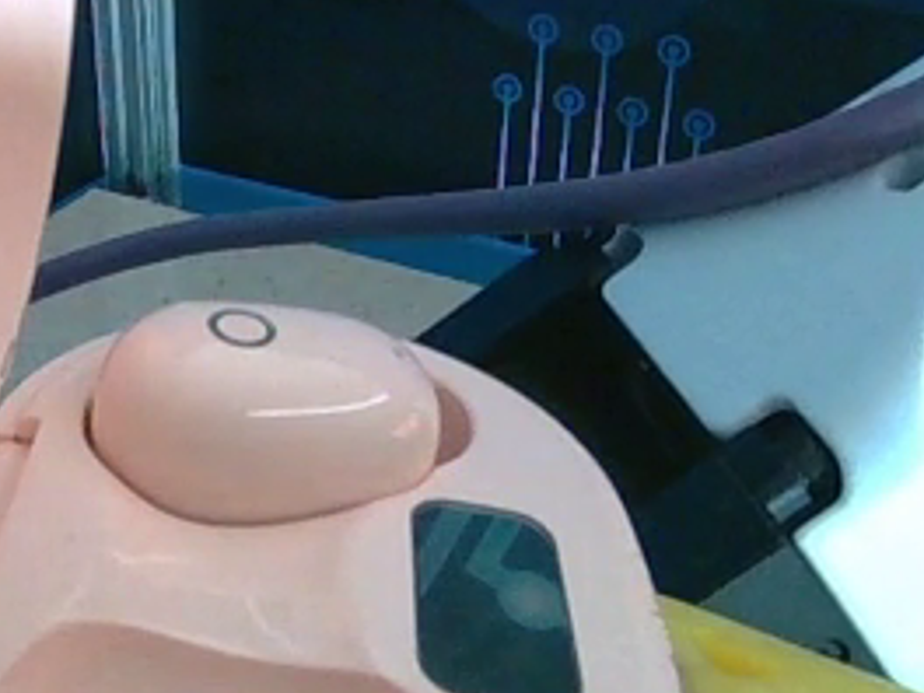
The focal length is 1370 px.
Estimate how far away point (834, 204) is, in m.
0.158
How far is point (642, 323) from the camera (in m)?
0.163
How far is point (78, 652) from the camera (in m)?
0.065
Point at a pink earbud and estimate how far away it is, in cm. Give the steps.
Pixel: (260, 407)
Edge pixels: (89, 413), (442, 413)
Size in the image = 442 − 89 = 353 px
Physical size ≈ 2.1 cm
Distance from the camera = focal length × physical size / size in the image = 1370 × 2.1 / 353 = 8.2 cm
